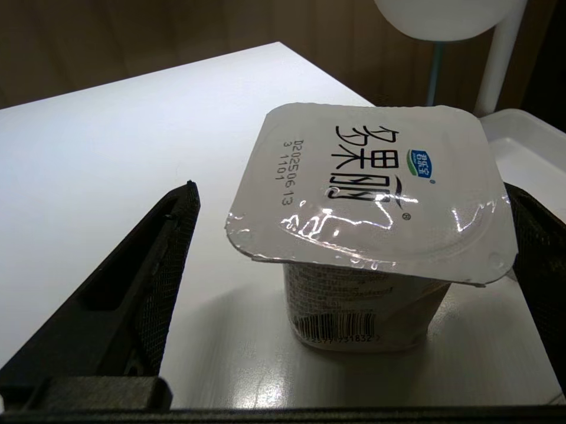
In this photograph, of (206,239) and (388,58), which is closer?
(206,239)

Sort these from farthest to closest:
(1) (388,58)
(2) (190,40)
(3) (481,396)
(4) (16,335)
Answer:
(1) (388,58) → (2) (190,40) → (4) (16,335) → (3) (481,396)

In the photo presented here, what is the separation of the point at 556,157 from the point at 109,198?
1.957ft

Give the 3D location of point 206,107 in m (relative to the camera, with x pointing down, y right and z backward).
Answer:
(-0.074, -0.054, -0.276)

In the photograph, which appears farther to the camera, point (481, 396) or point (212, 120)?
point (212, 120)

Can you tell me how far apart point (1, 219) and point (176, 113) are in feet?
0.398

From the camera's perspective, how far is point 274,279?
156mm

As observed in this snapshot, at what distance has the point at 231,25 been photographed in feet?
1.884

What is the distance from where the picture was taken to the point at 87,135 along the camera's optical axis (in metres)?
0.257

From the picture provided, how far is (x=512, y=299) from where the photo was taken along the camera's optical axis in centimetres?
13.4

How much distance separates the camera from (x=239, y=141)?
9.42 inches

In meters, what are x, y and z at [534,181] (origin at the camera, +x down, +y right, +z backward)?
(-0.042, 0.347, -0.496)

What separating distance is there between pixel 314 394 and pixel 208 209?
4.11 inches

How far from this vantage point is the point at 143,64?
556 millimetres

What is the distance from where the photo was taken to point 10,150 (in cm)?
25.1

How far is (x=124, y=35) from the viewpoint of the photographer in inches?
20.64

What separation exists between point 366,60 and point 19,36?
1.769 feet

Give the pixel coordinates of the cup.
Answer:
[369, 224]
